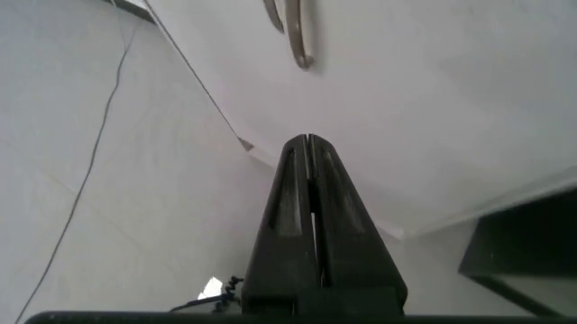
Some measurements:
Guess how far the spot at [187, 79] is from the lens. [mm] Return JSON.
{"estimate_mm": 1063}
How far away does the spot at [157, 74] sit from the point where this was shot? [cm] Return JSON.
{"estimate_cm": 108.6}
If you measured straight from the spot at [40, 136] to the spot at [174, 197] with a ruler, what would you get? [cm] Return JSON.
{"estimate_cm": 67.6}
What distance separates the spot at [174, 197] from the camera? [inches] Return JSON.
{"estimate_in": 36.3}
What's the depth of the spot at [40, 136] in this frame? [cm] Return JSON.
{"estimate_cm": 112.7}
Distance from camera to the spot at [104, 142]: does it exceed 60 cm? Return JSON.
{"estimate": true}
